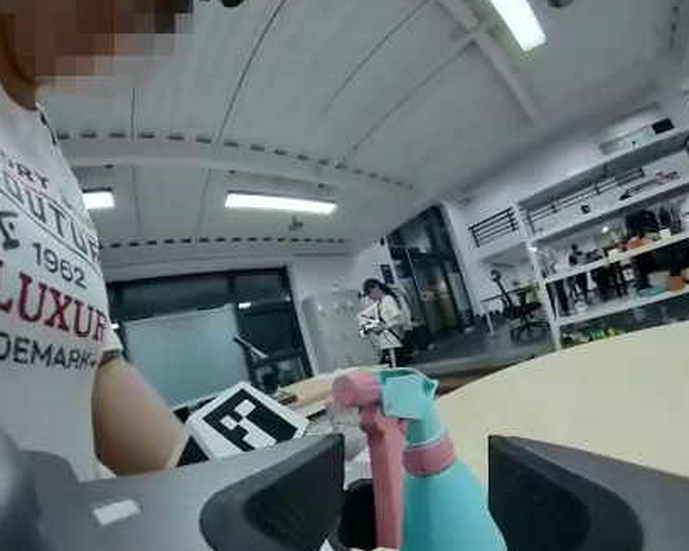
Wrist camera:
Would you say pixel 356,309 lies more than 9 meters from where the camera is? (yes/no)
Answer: no
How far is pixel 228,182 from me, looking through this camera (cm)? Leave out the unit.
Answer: 269.3
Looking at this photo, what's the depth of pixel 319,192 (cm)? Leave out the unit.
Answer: 329.9
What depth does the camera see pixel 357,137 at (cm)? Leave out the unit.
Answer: 249.2
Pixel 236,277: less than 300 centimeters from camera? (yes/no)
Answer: no
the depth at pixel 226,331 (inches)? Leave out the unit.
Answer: 151.2
